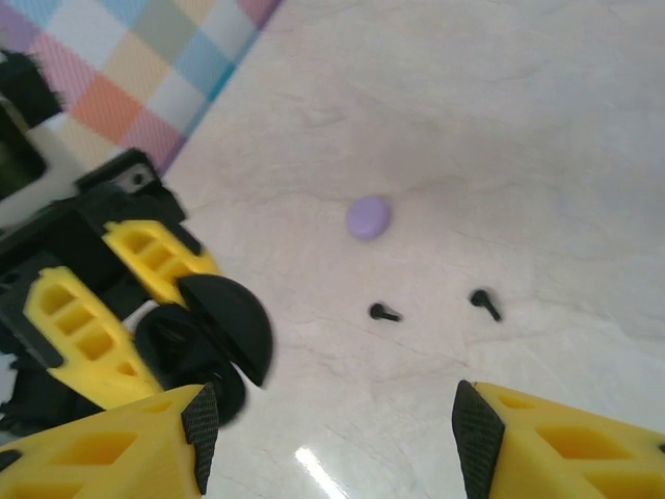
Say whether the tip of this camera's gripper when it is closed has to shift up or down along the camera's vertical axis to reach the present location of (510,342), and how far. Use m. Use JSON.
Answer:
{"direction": "down", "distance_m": 0.040}

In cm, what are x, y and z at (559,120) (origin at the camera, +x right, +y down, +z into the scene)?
(22.0, -12.4, 38.4)

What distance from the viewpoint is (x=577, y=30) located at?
411 millimetres

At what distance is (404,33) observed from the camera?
21.56 inches

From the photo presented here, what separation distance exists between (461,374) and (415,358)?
0.044m

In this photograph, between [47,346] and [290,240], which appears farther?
[290,240]

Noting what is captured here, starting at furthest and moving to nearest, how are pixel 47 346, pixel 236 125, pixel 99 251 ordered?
pixel 236 125
pixel 99 251
pixel 47 346

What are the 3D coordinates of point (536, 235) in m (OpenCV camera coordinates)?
(0.183, -0.013, 0.355)

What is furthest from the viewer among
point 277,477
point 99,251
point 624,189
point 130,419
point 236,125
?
point 236,125

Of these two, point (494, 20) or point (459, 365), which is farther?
point (494, 20)

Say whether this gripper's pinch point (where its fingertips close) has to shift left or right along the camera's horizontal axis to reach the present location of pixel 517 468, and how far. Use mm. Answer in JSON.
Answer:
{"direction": "right", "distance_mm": 28}

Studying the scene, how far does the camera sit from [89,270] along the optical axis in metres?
0.179

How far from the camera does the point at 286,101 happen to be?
0.633 metres

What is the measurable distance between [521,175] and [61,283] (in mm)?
375

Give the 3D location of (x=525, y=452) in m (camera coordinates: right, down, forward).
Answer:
(0.029, 0.030, 0.060)

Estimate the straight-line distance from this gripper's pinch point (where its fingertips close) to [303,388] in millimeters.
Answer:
344

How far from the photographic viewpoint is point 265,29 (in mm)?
759

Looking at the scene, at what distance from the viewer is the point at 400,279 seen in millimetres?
409

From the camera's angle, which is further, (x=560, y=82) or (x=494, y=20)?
(x=494, y=20)

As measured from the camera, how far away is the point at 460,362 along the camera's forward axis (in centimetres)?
34.8

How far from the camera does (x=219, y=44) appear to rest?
780mm

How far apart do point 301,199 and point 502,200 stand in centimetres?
24.7

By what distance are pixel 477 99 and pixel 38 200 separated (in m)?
0.420

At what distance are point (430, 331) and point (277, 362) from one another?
0.573 feet

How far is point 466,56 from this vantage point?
47.5 cm

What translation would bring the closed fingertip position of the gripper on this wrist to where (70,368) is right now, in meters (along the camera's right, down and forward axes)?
(-0.088, 0.005, 0.044)

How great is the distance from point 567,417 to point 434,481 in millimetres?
300
